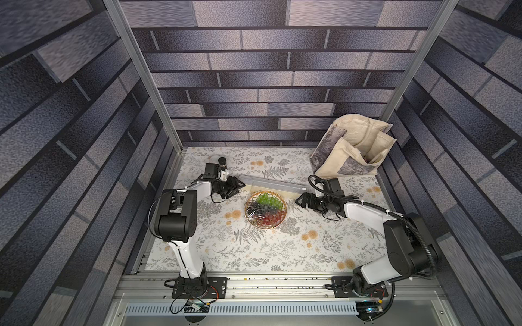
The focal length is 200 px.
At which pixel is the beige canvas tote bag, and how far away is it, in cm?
(354, 145), 109.1 cm
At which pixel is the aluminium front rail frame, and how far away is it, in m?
(299, 300), 0.744 m
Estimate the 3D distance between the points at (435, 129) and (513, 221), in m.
0.38
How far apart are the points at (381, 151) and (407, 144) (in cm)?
16.9
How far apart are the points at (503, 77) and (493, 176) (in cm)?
27.9
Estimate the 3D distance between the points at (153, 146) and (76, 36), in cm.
50.3
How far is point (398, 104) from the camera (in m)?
1.00
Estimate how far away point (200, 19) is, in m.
0.76
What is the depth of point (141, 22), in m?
0.76
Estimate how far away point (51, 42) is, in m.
0.51
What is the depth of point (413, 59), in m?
0.85
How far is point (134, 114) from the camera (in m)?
0.85
